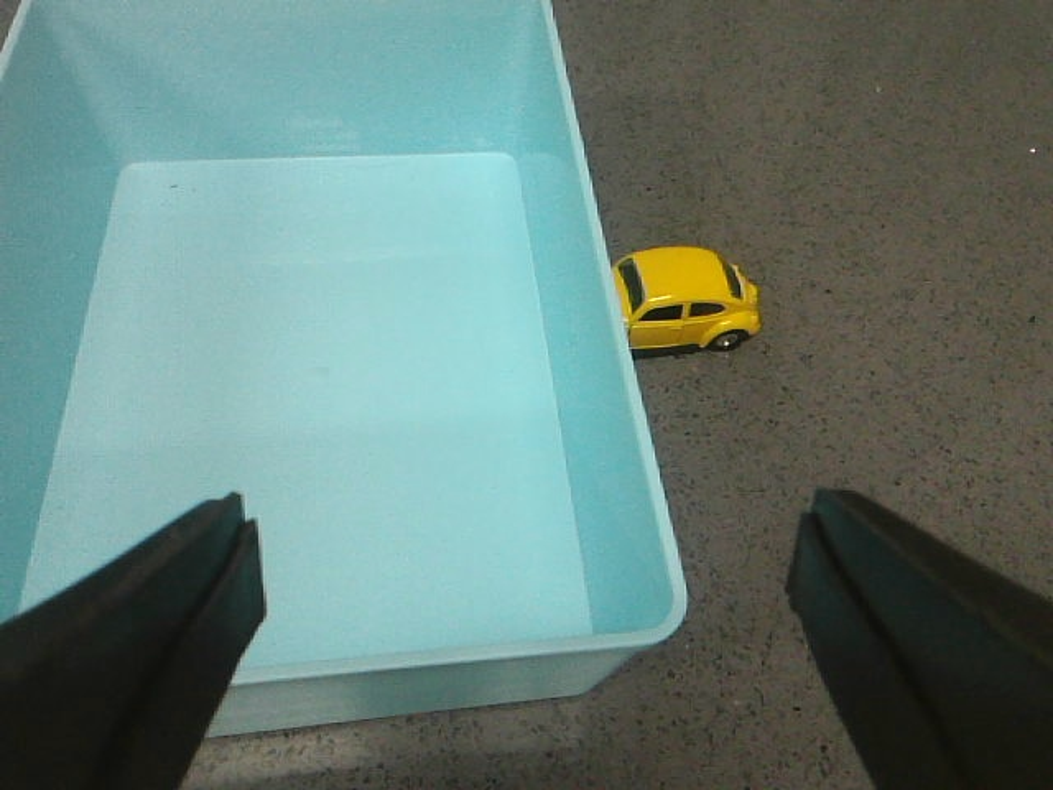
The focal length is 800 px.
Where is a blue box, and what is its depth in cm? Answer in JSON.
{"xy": [305, 280], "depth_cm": 40.6}
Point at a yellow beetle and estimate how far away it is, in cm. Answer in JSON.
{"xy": [685, 297], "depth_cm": 37.1}
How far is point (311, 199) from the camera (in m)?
0.44
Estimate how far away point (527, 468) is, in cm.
35.7
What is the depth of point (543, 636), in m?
0.32
